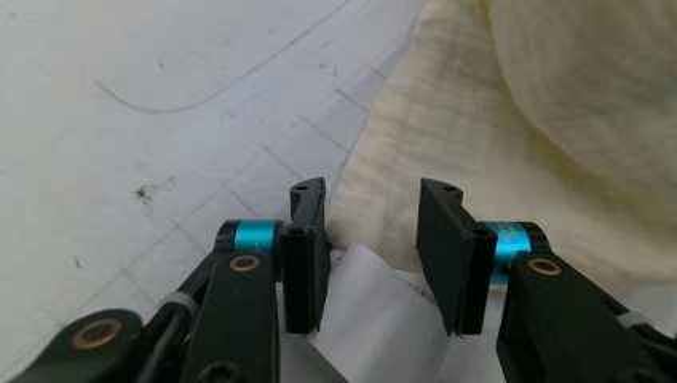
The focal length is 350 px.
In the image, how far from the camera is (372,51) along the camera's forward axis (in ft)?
0.505

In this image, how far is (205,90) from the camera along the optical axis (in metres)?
0.138

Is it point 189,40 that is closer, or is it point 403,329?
point 403,329

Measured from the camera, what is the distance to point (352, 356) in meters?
0.078

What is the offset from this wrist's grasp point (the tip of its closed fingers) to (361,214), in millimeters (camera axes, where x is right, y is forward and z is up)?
(-3, -15, 1)

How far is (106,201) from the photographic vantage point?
11.4 centimetres

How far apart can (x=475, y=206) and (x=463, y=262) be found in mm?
40

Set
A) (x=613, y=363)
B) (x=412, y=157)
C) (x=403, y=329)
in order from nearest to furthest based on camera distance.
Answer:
1. (x=613, y=363)
2. (x=403, y=329)
3. (x=412, y=157)

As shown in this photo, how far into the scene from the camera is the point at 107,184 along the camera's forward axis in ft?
0.384

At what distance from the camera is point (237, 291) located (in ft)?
0.202

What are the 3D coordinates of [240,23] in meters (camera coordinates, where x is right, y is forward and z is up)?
(-0.045, 0.156, 0.076)

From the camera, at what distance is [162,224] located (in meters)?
0.112

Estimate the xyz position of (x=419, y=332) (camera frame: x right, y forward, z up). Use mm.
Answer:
(19, 81, -33)

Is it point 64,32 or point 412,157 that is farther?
point 64,32

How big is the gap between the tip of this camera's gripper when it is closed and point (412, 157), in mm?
24

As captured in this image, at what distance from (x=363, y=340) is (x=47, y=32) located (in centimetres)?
17.7

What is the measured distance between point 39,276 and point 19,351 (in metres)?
0.020

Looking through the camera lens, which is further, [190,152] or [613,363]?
[190,152]

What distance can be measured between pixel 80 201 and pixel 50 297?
3.1 centimetres

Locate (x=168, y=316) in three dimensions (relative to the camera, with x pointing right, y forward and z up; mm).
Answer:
(-30, 60, -22)

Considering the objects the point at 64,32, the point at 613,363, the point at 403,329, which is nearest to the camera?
the point at 613,363

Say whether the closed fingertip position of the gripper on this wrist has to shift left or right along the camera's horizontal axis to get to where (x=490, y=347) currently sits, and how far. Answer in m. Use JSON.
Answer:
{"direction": "right", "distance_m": 0.036}

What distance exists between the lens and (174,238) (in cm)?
11.0

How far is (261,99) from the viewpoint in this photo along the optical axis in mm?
137

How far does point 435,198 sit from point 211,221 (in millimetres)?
71

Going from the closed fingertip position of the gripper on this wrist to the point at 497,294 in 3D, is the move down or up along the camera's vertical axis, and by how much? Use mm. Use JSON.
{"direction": "down", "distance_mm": 20}

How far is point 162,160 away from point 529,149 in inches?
5.32
